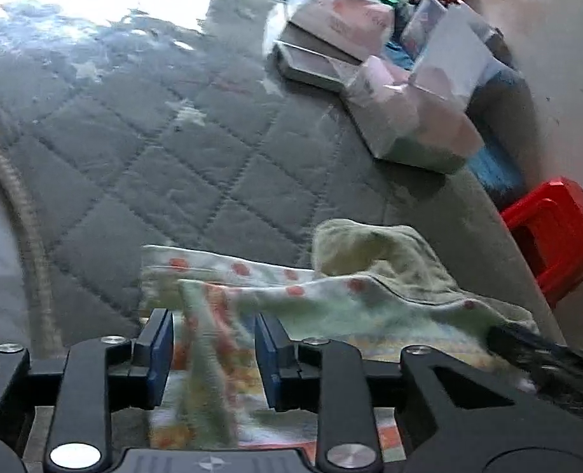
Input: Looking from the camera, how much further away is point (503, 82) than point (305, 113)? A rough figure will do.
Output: 1174 mm.
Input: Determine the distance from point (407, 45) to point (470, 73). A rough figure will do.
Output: 1383 mm.
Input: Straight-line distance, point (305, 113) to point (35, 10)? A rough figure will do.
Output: 230 mm.
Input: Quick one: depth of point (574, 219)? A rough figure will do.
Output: 1185 mm.
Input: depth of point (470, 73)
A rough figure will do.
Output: 434 mm.
